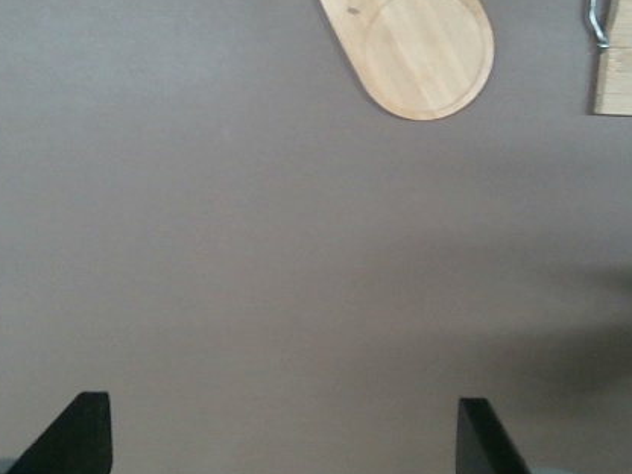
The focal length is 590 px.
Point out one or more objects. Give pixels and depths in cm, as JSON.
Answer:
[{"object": "mug tree", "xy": [418, 35], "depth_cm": 56.7}]

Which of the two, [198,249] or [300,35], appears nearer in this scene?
[300,35]

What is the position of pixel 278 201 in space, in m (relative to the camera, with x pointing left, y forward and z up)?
(0.039, 0.618, 0.038)

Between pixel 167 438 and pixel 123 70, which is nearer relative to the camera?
pixel 123 70

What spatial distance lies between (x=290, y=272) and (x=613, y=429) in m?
0.411

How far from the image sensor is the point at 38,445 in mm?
126

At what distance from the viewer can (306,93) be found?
590 millimetres

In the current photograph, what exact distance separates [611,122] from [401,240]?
24.7 cm

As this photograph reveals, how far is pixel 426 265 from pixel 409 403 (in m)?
0.163

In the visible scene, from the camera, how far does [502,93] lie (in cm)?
58.8

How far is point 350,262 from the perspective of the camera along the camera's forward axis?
633 millimetres

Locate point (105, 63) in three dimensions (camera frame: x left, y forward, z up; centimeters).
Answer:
(21.2, 58.5, 17.5)

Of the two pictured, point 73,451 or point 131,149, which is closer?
point 73,451

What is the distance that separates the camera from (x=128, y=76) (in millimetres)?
588

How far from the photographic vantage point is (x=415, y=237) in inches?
24.63

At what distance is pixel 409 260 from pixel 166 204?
0.264m

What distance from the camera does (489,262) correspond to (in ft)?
2.071

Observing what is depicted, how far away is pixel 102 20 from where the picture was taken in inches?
22.63
